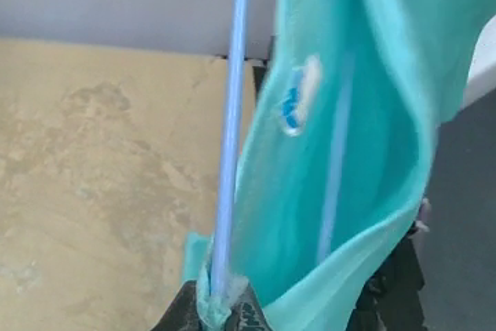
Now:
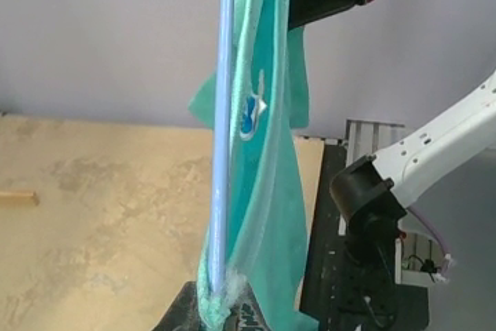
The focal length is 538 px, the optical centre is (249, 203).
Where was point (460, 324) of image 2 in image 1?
[454, 278]
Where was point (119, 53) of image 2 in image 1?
out of view
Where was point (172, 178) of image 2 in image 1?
[66, 114]
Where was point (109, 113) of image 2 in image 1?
out of view
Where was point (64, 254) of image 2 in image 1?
out of view
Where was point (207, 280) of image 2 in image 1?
moved
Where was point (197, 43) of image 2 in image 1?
out of view
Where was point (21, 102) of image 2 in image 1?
out of view
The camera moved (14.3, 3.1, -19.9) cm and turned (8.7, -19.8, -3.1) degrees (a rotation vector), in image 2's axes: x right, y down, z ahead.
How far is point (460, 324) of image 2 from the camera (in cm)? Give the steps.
Match in image 1: (454, 278)
Lens distortion: small
Without the rotation = (454, 278) rotated by (-8.7, 19.8, 3.1) degrees = (718, 414)
Disparity in x = 718 - 460 = 258 px
Pixels from centre = 718 - 249 = 469 px
Depth = (focal length * move right - pixels from centre * move ahead) / disparity = (538 * 14.3 - 469 * (-19.9)) / 258 = (7693.4 - (-9333.1)) / 258 = 17026.5 / 258 = 66.0 cm
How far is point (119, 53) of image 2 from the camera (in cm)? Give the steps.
Match in image 1: out of view, so can't triangulate
Depth: about 94.8 cm
